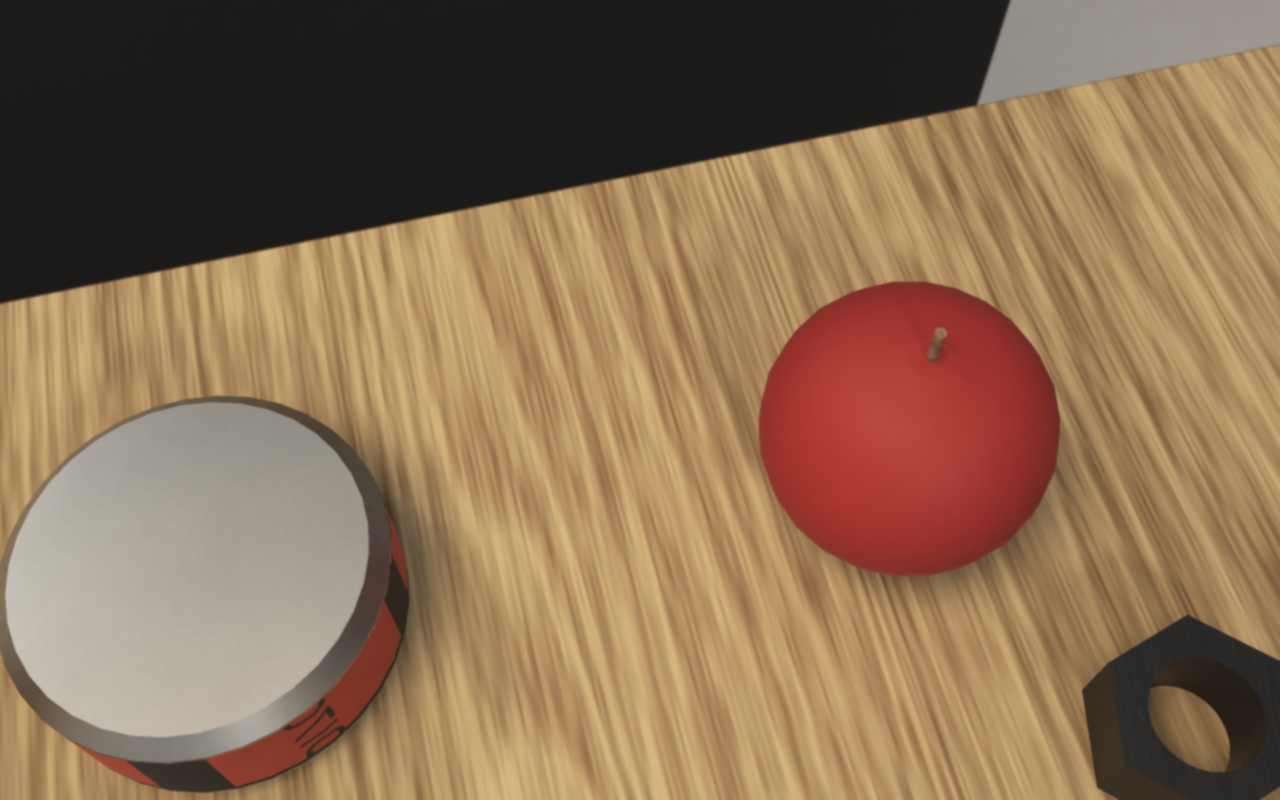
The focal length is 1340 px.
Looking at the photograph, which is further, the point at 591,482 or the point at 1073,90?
the point at 1073,90

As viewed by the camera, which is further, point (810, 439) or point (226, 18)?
point (226, 18)

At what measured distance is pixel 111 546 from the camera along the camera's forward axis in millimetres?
288

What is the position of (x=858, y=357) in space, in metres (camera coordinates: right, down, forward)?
(0.046, -0.009, 0.282)

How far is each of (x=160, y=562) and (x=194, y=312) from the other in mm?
95

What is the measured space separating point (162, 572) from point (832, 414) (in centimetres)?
14.6

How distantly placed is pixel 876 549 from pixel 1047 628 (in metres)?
0.06

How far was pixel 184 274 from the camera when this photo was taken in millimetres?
365

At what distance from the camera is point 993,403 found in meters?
0.28

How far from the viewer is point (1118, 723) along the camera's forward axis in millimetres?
283

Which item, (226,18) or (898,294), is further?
(226,18)

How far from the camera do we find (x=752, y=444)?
339 millimetres

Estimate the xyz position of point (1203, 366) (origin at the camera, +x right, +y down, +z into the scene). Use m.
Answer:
(0.148, -0.009, 0.350)

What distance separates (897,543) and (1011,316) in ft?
0.33

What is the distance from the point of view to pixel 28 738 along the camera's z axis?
0.994 ft

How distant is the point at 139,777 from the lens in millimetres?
286

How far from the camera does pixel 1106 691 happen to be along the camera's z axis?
0.954ft
